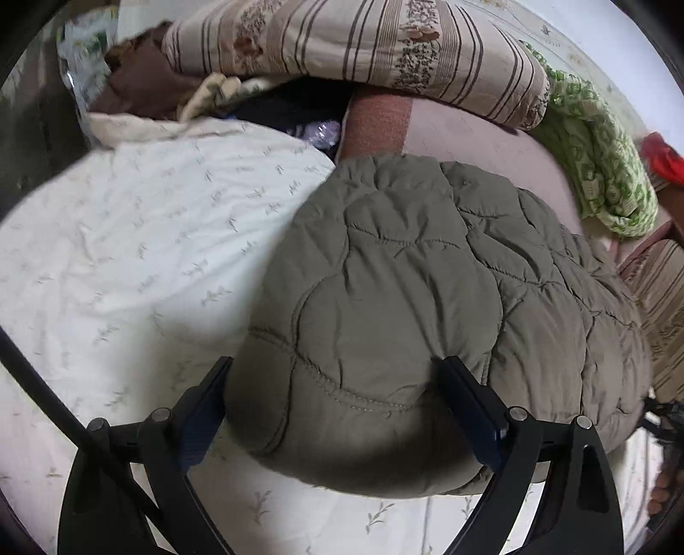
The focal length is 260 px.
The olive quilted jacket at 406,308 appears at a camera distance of 12.7 centimeters.
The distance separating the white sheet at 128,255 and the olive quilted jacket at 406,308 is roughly 27.3 centimeters.
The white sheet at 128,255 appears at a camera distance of 20.9 centimeters.
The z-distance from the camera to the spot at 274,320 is 12.0 centimeters.
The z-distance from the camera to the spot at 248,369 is 10.4 centimeters.
